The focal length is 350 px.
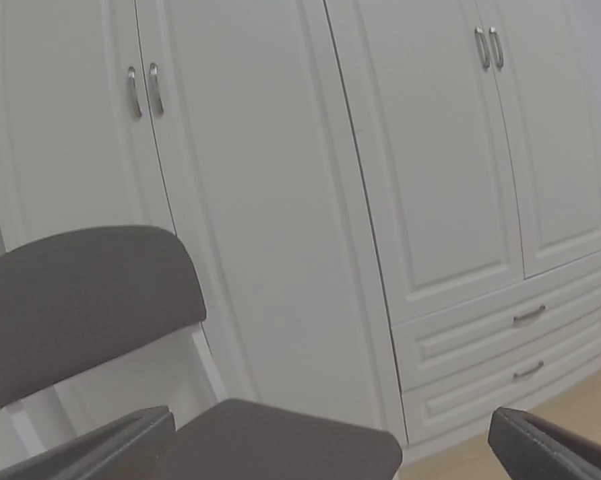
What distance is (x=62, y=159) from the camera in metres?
0.64

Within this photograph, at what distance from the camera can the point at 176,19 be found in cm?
63.8

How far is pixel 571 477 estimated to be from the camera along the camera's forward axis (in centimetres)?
4.7

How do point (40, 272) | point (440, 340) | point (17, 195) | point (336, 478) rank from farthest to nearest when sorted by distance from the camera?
point (440, 340) → point (17, 195) → point (40, 272) → point (336, 478)

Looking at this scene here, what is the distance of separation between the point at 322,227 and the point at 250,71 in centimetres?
35.5

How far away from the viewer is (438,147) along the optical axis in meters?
0.74

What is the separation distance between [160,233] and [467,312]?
71.0 centimetres

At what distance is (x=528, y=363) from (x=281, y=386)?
2.293ft

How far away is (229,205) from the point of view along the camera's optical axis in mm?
695

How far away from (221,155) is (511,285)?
766mm

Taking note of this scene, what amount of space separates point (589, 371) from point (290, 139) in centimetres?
119.7

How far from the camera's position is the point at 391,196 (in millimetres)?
736

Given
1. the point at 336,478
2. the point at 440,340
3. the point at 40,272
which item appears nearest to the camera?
the point at 336,478

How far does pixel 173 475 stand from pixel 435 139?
80.7 cm

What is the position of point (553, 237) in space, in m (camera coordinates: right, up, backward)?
(0.686, 0.009, -0.809)

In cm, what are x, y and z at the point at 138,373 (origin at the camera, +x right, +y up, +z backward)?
(-35.9, -29.0, -70.5)

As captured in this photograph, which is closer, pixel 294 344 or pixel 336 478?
pixel 336 478

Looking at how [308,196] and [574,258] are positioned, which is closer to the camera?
[308,196]

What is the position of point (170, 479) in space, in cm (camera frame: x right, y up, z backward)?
(-19.0, -33.8, -42.1)

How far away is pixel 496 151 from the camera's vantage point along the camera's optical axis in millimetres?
760

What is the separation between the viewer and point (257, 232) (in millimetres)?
709

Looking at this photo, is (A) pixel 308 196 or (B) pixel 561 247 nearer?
(A) pixel 308 196

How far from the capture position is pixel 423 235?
0.76m
